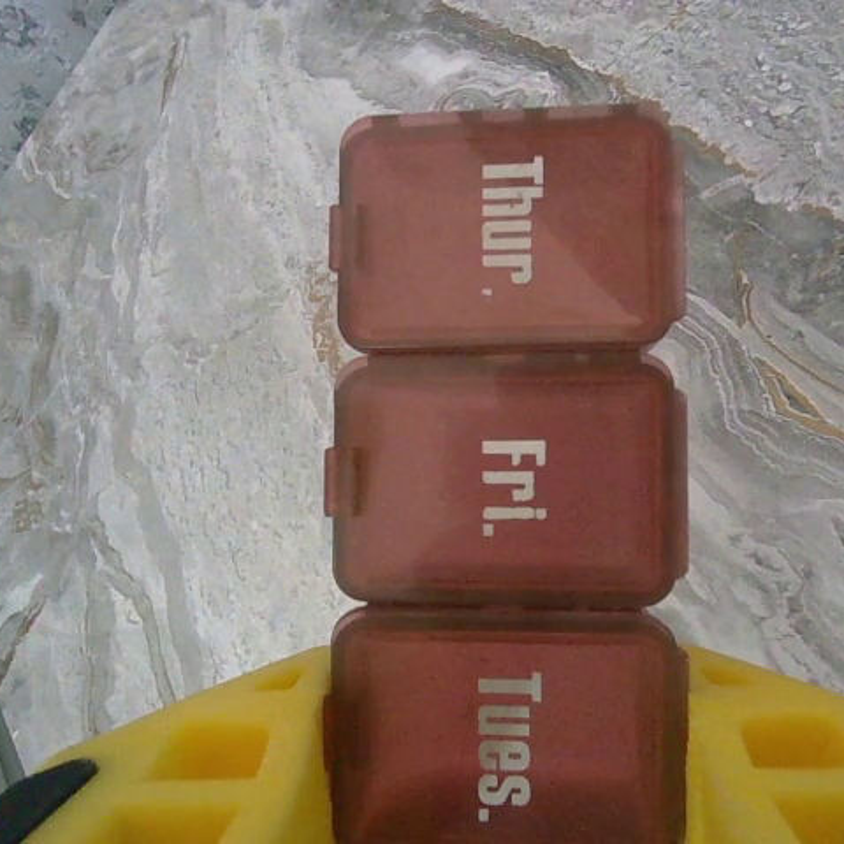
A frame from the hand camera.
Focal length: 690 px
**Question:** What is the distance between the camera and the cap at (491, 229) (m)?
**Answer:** Somewhere near 0.077 metres.

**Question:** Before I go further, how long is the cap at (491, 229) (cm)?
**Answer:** Approximately 4.0 centimetres.

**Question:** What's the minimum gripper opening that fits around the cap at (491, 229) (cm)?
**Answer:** 2.7 centimetres or so.

